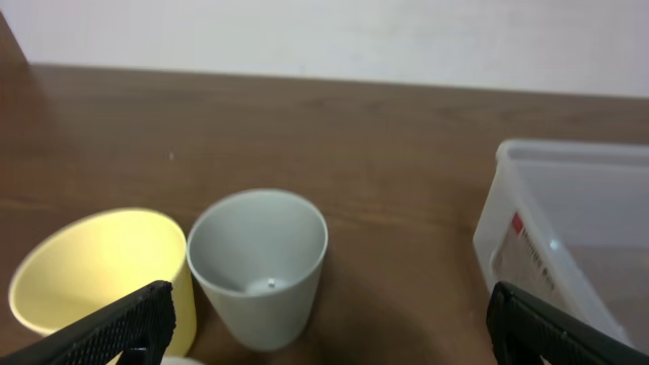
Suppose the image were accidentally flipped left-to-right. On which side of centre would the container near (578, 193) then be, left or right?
Left.

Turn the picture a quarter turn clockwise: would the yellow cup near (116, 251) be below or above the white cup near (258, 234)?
Above.

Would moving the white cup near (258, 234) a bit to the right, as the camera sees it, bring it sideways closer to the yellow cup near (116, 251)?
No.

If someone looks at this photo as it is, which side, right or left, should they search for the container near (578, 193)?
Right.

